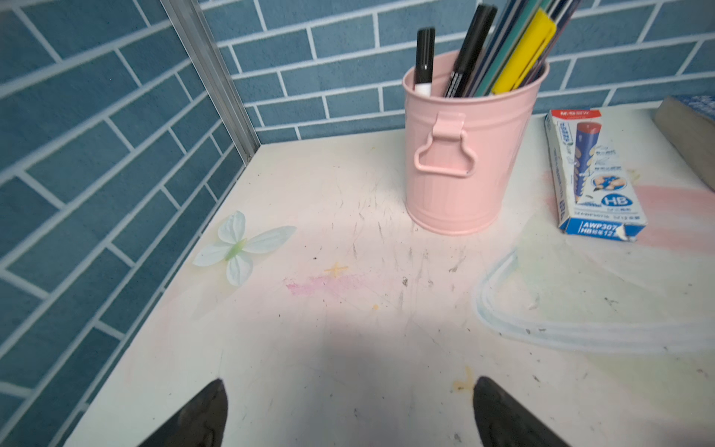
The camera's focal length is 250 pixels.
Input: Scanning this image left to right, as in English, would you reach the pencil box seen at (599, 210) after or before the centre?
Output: After
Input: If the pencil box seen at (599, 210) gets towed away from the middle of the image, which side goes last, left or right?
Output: Left
